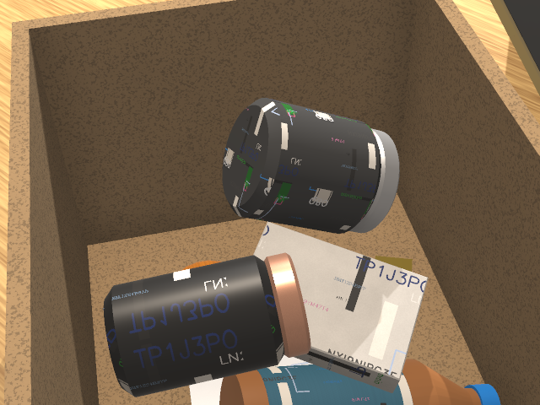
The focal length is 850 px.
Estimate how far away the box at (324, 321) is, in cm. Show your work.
Real size: about 7.8 cm
Endpoints: (310, 362), (350, 250)
Size in pixels = sqrt((350 - 310)^2 + (362 - 250)^2) = 119 px
Distance = focal length * real size / size in pixels = 850 * 7.8 / 119 = 55.7 cm
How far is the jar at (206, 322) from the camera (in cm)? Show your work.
Real size: about 10.6 cm
Endpoints: (108, 344), (303, 302)
Size in pixels = sqrt((303 - 108)^2 + (344 - 302)^2) = 199 px
Distance = focal length * real size / size in pixels = 850 * 10.6 / 199 = 45.3 cm
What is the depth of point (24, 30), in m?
0.574
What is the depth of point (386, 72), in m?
0.665
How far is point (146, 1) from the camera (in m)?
1.016
